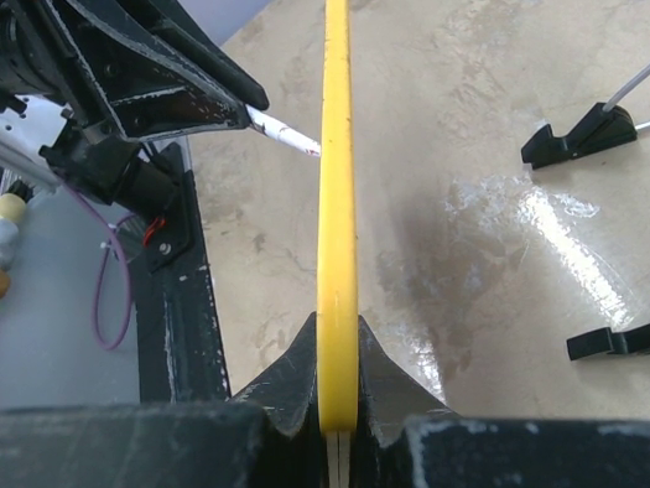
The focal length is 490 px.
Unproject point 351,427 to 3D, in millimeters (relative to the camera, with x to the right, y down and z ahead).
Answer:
(4, 30, 78)

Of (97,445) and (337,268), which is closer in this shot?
(97,445)

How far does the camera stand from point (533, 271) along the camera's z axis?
334 mm

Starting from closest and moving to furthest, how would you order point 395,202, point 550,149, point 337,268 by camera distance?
point 337,268
point 550,149
point 395,202

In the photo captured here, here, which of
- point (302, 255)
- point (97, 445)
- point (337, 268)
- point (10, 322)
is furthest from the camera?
point (10, 322)

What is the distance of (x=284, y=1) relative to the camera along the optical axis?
2.322 ft

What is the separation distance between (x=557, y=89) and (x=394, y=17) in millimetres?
231

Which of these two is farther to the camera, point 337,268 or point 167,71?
point 167,71

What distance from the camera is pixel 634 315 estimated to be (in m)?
0.286

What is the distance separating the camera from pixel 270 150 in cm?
57.1

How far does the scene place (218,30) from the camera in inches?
30.51

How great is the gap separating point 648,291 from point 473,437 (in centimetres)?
31.7

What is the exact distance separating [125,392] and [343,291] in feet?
1.685

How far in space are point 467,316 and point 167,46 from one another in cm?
25.6

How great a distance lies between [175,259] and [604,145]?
451 mm

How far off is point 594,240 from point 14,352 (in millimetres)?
751

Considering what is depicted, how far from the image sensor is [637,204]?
314 millimetres

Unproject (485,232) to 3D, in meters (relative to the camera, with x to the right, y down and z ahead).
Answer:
(0.123, -0.009, 0.368)

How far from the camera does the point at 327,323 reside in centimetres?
7.9

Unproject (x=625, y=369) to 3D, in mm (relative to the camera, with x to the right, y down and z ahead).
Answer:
(178, 74, 276)

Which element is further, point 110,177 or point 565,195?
point 110,177

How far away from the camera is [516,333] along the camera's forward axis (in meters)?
0.322

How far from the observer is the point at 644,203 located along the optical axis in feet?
1.022
